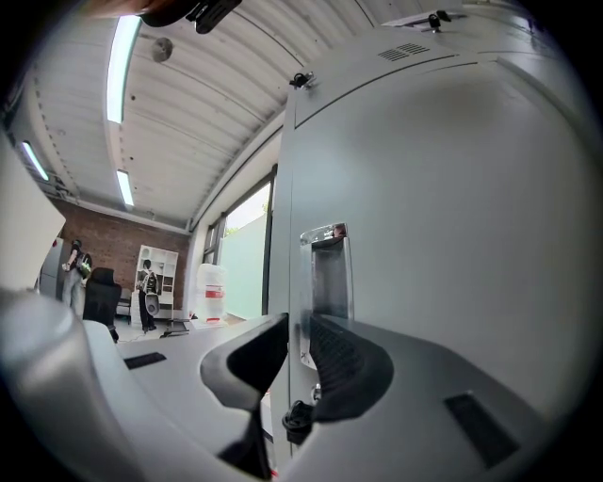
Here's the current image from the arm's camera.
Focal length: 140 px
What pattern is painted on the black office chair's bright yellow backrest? The chair's backrest is black, not yellow.
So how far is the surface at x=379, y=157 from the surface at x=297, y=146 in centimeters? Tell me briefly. ~10.5cm
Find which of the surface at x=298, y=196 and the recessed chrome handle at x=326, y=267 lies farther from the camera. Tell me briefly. I'd go with the surface at x=298, y=196.
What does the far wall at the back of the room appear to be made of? The far wall appears to be made of brick.
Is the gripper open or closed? The gripper is partly open, with a narrow gap between its fingertips.
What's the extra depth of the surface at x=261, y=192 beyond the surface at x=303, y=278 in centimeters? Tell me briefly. I'd say 174.7cm.
